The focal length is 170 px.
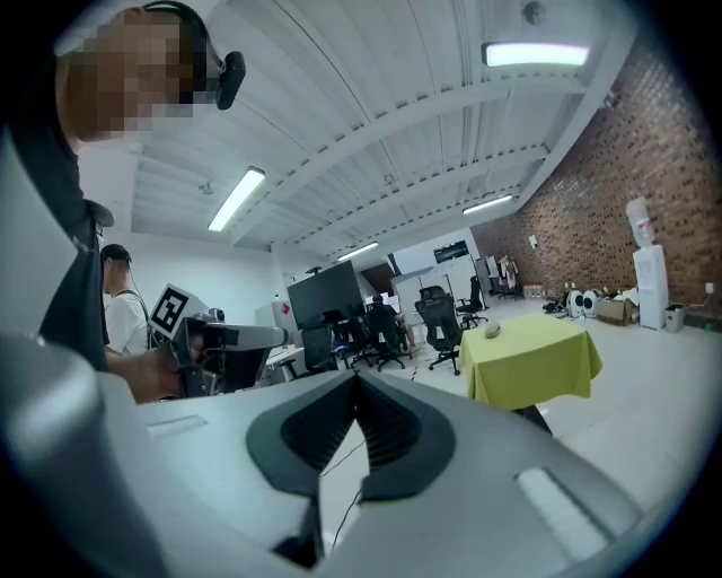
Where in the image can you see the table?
(535, 365)

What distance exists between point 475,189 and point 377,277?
12.305ft

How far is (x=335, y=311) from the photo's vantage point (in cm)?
217.0

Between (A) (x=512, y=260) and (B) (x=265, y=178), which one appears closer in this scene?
(B) (x=265, y=178)

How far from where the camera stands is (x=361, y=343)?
9.657 feet

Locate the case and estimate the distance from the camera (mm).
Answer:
(494,331), 849 mm

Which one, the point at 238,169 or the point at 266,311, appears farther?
the point at 266,311

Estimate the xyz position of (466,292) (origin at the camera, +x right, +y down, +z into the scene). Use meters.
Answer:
(3.275, 0.222, 4.749)

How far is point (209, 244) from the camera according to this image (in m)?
2.27

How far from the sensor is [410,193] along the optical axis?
8.875 feet

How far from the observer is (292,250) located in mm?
3792

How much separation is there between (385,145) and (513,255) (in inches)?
209.42

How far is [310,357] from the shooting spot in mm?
1979

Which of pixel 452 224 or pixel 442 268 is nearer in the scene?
pixel 452 224

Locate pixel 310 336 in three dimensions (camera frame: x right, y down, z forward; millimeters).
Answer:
(-631, 650, 2057)

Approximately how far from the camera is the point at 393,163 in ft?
6.76

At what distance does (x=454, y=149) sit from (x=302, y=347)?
11.526 ft

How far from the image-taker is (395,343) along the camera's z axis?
2536 millimetres

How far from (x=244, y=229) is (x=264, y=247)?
0.98m
